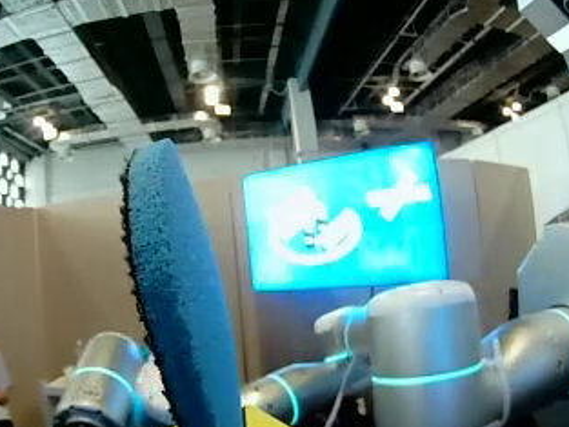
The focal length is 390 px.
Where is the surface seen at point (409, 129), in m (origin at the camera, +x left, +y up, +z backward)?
(-2.621, 1.766, -7.606)

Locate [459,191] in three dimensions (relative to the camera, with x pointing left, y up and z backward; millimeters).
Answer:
(-1135, 165, -2322)

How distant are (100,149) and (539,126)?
726.1 centimetres

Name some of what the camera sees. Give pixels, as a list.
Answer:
- insole [191,342]

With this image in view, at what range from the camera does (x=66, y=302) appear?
2.355m

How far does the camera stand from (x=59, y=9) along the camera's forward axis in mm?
3469

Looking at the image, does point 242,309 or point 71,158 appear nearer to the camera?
point 242,309

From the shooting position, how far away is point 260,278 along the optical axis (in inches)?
83.46

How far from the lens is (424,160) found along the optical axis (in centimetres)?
165.9

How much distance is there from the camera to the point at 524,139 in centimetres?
276.6

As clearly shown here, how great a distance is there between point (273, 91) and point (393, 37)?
238.8 cm

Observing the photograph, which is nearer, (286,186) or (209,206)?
(286,186)

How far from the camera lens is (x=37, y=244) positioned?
2432mm

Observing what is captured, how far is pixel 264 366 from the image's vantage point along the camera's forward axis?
2236 millimetres

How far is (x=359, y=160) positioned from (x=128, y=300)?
5.569ft

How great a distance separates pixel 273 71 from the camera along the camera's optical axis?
651.5cm

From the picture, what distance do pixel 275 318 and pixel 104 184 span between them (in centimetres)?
595.8

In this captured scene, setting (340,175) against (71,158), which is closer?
(340,175)
